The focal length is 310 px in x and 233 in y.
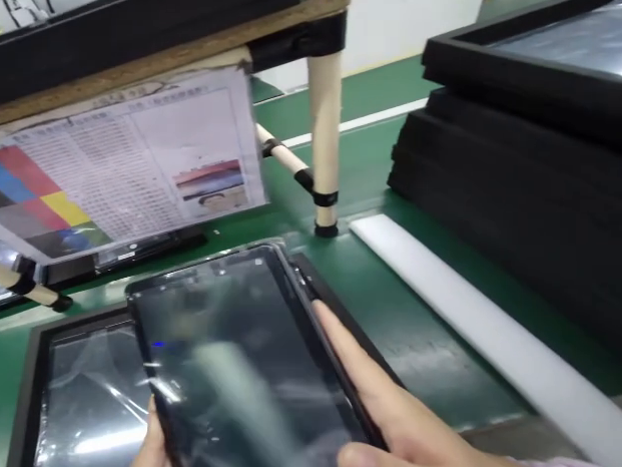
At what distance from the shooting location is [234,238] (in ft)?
1.892

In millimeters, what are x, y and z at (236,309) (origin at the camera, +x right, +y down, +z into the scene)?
(-53, 73, 228)

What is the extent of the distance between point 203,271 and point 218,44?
22.6cm

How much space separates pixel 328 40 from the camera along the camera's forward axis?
0.805 feet

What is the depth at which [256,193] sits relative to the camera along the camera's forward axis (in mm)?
370

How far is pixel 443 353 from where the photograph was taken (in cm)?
43.9

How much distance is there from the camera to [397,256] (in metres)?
0.495

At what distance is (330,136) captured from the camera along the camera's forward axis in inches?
13.57

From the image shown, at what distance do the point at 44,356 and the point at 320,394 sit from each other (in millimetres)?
423

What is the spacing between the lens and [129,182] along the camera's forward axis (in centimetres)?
27.4

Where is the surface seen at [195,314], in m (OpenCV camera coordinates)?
(-0.088, 0.085, 0.236)

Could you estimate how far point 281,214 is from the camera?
2.021 ft

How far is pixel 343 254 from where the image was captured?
53.9 cm

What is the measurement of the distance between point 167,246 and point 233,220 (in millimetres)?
141

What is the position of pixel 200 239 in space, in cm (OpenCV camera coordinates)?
(-19.4, 1.7, 54.1)
